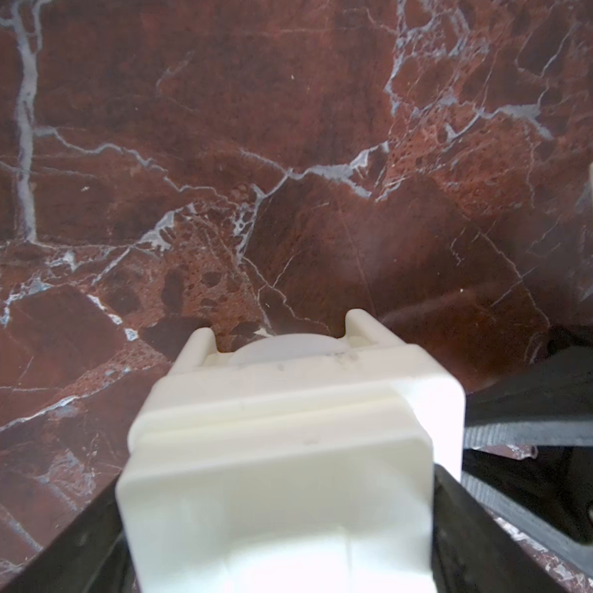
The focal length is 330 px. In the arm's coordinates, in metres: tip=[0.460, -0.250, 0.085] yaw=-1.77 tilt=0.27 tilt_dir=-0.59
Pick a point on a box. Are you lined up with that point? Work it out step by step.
Box: pixel (274, 437)
Going straight down, the gripper lands at: (284, 483)
Gap right in the picture ~ -0.003 m
Gap up in the picture ~ 0.022 m
Picture right, in the arm's axes = (cos(yaw), sin(yaw)) = (cos(-1.77), sin(-1.77)) = (-0.198, -0.980)
Picture up, in the arm's axes = (-sin(yaw), cos(yaw)) = (0.980, -0.198)
Move = gap right * picture right + gap up * picture up = -0.003 * (-0.198, -0.980) + 0.022 * (0.980, -0.198) = (0.022, -0.001) m
Target = tip + move = (0.460, -0.250) + (0.022, -0.001) = (0.482, -0.251) m
Length of the move = sqrt(0.022**2 + (-0.001)**2) = 0.022 m
Lined up (within 0.02 m)? 0.022 >= 0.02, so no
